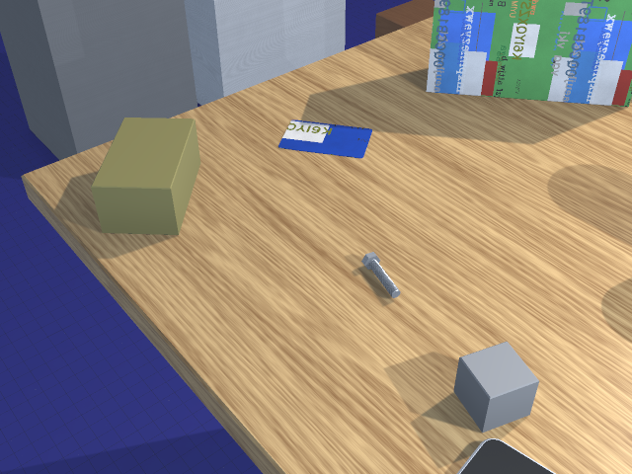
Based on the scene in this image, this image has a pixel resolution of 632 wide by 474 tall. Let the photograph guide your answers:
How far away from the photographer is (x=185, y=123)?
26.84 inches

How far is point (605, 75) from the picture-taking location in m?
0.774

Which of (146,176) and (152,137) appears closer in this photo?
(146,176)

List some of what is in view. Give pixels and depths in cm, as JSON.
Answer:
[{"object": "block", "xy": [495, 386], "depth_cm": 46.6}, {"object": "bolt", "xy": [380, 274], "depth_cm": 58.6}]

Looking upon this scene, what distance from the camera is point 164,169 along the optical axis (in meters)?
0.627

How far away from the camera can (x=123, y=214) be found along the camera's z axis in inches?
24.69

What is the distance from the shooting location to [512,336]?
547mm

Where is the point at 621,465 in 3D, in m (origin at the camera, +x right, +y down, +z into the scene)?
(0.190, 0.142, 0.464)

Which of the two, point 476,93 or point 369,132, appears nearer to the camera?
point 369,132

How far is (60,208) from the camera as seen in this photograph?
2.197ft

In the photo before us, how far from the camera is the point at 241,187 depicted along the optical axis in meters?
0.692

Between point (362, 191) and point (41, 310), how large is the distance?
142.5 centimetres

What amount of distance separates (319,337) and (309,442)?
0.091 meters

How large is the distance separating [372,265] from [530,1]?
0.337 metres

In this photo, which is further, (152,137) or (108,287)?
(152,137)

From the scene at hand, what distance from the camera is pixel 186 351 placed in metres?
0.540

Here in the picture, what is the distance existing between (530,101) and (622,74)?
0.094 m

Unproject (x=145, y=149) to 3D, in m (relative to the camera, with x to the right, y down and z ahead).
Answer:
(-0.148, -0.076, 0.650)
